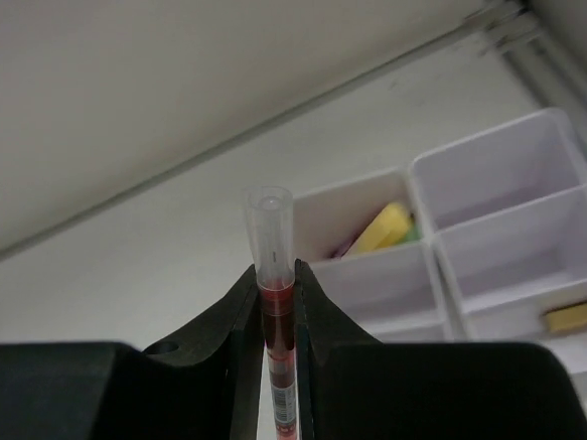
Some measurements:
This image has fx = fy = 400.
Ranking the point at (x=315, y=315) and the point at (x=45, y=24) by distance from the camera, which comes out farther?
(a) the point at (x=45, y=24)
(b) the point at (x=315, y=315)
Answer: (a)
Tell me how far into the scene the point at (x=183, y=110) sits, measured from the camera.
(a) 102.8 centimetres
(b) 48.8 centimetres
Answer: (b)
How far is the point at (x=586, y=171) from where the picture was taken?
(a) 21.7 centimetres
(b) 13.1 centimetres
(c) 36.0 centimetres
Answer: (c)
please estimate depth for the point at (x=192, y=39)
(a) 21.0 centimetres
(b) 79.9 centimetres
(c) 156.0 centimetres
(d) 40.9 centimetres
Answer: (d)
